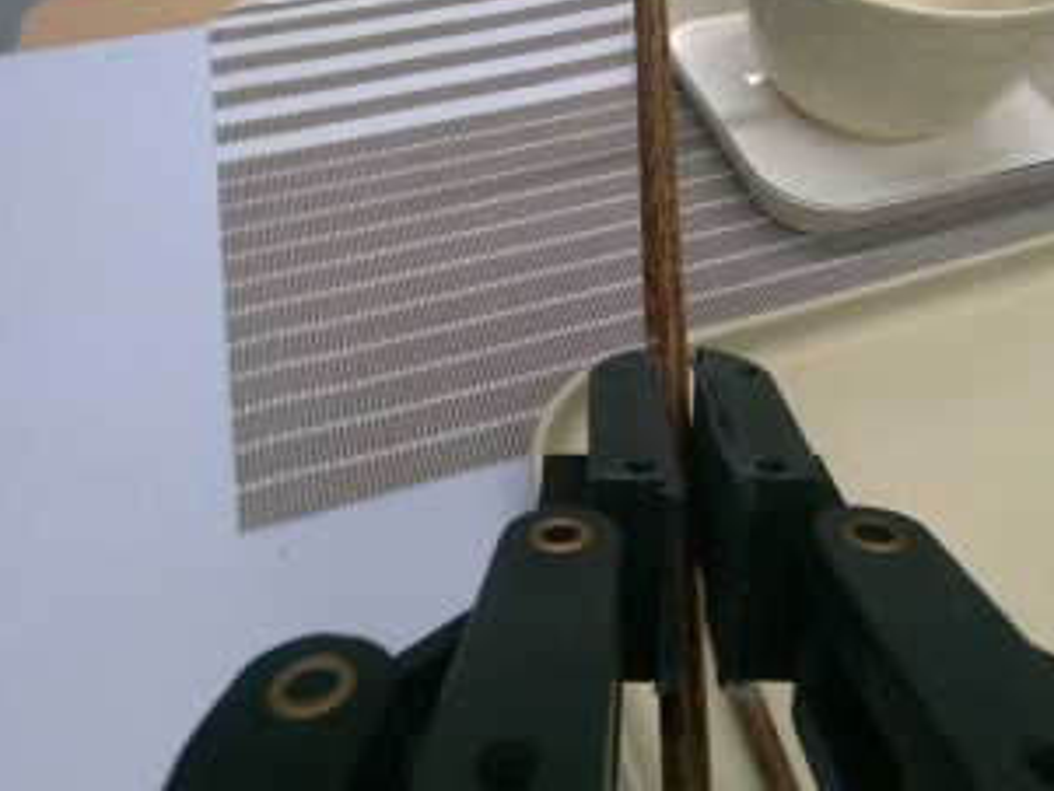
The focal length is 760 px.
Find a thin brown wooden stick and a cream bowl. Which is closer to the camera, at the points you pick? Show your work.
Thin brown wooden stick: at (681, 701), depth ≈ 8.5 cm
Cream bowl: at (901, 36), depth ≈ 22.5 cm
Depths: 8.5 < 22.5
Answer: thin brown wooden stick
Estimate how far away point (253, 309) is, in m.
0.24
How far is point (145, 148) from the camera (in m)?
0.29
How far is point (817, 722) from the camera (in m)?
0.07
